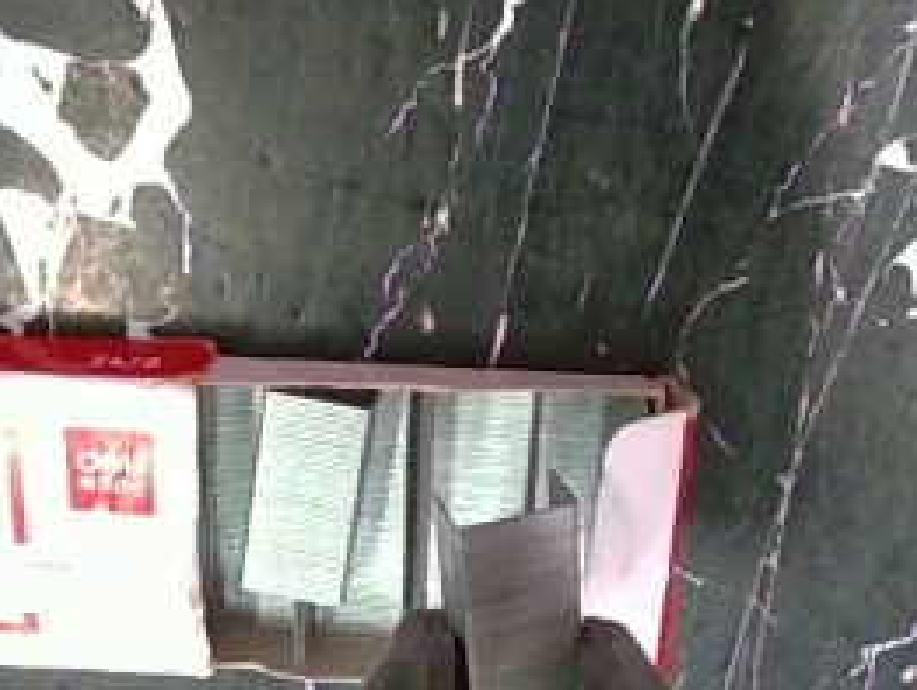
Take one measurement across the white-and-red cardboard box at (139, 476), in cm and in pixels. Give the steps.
Actual size ≈ 4.0 cm
Opposite edges: (130, 672), (147, 340)
Size in the image = √((147 − 130)² + (672 − 340)²) = 332 px
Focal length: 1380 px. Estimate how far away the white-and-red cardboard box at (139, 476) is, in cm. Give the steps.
Distance = focal length × actual size / size in the image = 1380 × 4.0 / 332 = 16.6 cm
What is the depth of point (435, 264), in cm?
15.5
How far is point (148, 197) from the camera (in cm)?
15.3
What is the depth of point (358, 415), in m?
0.154
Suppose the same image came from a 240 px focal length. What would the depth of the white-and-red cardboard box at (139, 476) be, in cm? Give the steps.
Distance = focal length × actual size / size in the image = 240 × 4.0 / 332 = 2.9 cm
